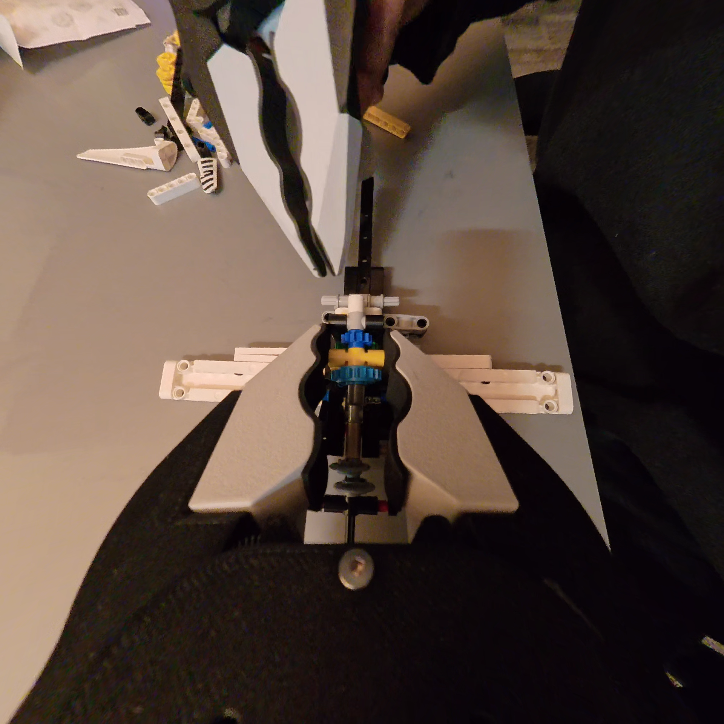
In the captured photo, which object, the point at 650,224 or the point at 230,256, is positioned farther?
the point at 230,256

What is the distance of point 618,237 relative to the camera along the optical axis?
0.538 feet

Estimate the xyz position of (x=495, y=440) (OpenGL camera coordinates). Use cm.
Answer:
(3.5, -2.0, -7.9)

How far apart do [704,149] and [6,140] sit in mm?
492

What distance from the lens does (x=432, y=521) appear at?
0.060m

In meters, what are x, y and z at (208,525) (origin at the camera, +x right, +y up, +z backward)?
(-0.030, -0.032, -0.060)

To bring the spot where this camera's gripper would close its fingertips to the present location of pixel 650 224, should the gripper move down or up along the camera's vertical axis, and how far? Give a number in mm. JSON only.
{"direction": "up", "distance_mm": 51}

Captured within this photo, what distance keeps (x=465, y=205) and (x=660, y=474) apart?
0.663 feet

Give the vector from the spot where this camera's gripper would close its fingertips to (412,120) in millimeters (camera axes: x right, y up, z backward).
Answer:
(43, 193, -108)

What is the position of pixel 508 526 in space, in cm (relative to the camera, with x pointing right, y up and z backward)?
(2.9, -3.3, -6.0)

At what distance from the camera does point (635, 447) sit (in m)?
0.163

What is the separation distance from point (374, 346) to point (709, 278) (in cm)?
14.4

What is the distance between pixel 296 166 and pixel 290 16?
4.9 cm

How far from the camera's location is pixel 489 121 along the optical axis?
25.6cm

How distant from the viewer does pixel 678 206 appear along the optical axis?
13.4 centimetres

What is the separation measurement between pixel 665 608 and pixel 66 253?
479 millimetres

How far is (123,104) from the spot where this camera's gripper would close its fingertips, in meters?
0.341

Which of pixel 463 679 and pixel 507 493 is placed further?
pixel 507 493

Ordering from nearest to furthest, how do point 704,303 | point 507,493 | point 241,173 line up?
point 507,493, point 704,303, point 241,173

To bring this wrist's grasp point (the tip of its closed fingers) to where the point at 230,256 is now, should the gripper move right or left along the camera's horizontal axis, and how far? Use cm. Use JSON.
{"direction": "left", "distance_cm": 9.5}

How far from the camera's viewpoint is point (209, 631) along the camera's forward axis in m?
0.043

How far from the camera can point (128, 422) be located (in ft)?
0.596

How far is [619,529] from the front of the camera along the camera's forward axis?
195 mm

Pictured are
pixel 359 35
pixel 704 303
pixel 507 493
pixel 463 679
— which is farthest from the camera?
pixel 704 303

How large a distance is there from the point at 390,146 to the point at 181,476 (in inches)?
11.05

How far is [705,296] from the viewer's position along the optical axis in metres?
0.130

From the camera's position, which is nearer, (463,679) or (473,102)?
(463,679)
